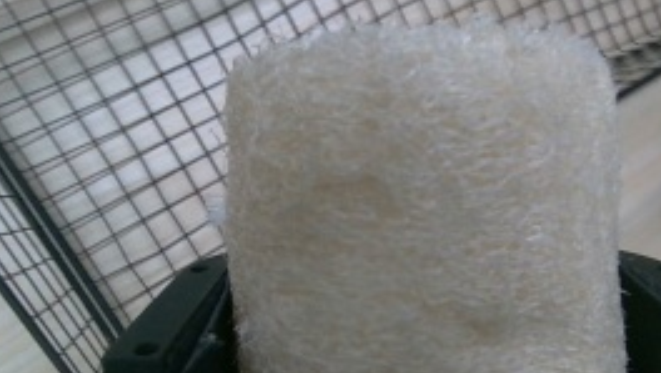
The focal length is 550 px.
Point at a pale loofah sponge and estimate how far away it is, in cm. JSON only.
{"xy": [426, 291], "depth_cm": 6.7}
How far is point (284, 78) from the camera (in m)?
0.07
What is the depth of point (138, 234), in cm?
23.5
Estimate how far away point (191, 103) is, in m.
0.24
